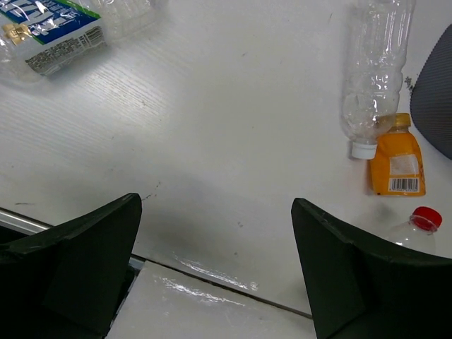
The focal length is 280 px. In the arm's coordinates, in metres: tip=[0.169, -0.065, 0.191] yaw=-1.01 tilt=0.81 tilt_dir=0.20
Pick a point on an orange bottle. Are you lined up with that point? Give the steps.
Orange bottle: pixel (396, 165)
Going straight down, the gripper lands at: (166, 166)
Gap right in the picture ≈ 0.298 m
Gap up in the picture ≈ -0.003 m
Picture right, in the arm's axes = (cos(yaw), sin(yaw)) = (cos(-1.01), sin(-1.01)) = (0.532, -0.847)
Picture up, in the arm's axes = (-sin(yaw), cos(yaw)) = (0.847, 0.532)
Move = gap right × picture right + gap up × picture up = 0.298 × (0.532, -0.847) + (-0.003) × (0.847, 0.532) = (0.156, -0.254) m
Goal = tip + move = (0.169, -0.065) + (0.156, -0.254) = (0.325, -0.319) m
Length of the move = √(0.156² + (-0.254)²) = 0.298 m
Lined up (within 0.02 m)? 0.298 ≥ 0.02, so no
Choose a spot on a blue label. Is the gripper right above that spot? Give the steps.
Blue label: pixel (51, 19)
Going straight down, the gripper lands at: (166, 166)
Gap right in the picture ≈ -0.094 m
Gap up in the picture ≈ 0.124 m
Picture right, in the arm's axes = (cos(yaw), sin(yaw)) = (cos(-1.01), sin(-1.01)) = (0.532, -0.847)
Picture up, in the arm's axes = (-sin(yaw), cos(yaw)) = (0.847, 0.532)
Move = gap right × picture right + gap up × picture up = -0.094 × (0.532, -0.847) + 0.124 × (0.847, 0.532) = (0.055, 0.146) m
Goal = tip + move = (0.169, -0.065) + (0.055, 0.146) = (0.224, 0.081) m
Length of the move = √(0.055² + 0.146²) = 0.156 m
Lined up (within 0.02 m)? 0.156 ≥ 0.02, so no
